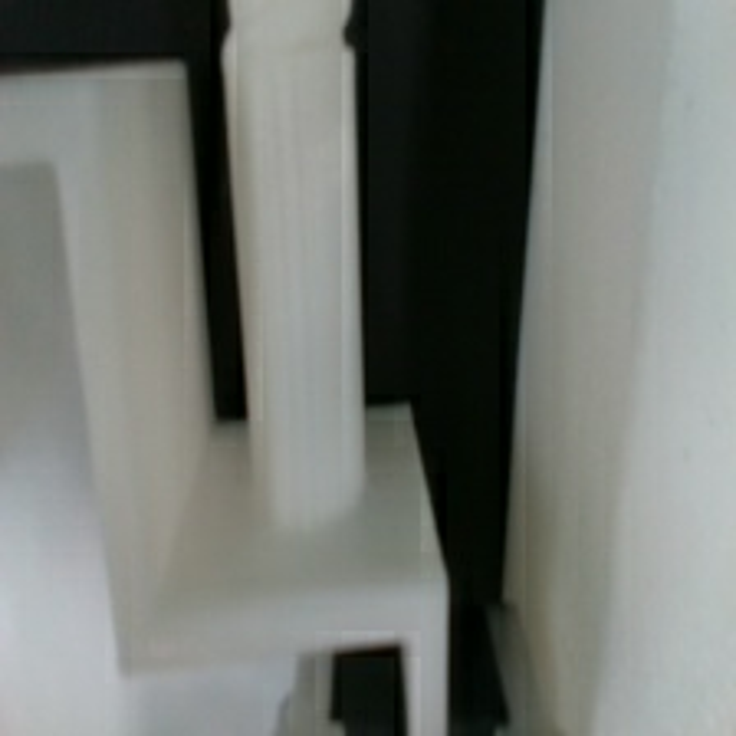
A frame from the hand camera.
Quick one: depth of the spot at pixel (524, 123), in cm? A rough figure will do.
8 cm
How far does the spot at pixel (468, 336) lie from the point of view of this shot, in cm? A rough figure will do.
8 cm
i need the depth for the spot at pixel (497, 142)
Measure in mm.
79 mm
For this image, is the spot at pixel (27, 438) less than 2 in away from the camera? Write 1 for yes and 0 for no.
0
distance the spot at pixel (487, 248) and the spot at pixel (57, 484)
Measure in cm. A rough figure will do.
7 cm
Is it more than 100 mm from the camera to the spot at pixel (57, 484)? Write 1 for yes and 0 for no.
0
